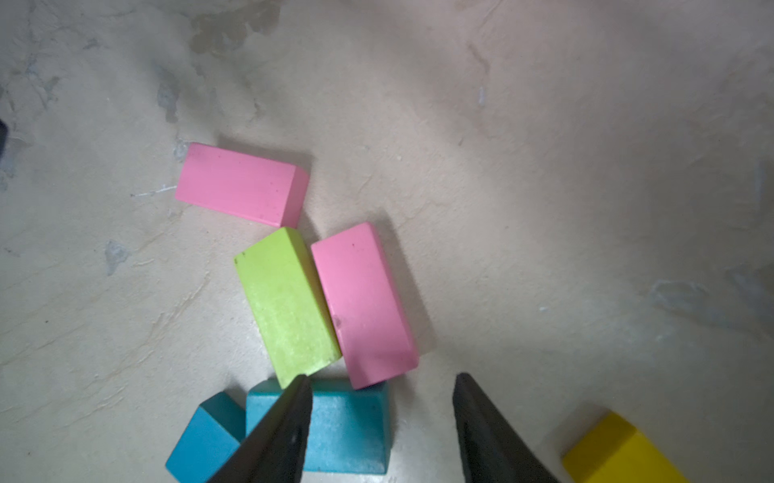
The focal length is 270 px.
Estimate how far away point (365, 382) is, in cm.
11.3
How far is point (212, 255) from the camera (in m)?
0.146
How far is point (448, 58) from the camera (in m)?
0.137
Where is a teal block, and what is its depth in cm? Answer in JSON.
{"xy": [350, 438], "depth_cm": 11.2}
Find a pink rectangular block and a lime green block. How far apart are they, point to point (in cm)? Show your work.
Pink rectangular block: pixel (377, 344), depth ≈ 11.3 cm
Lime green block: pixel (275, 265), depth ≈ 12.4 cm
Difference across the image ≈ 5.5 cm
Depth difference = 12.4 - 11.3 = 1.1 cm
Straight-line distance = √(difference across the image² + depth difference²) = √(5.5² + 1.1²) = 5.6 cm
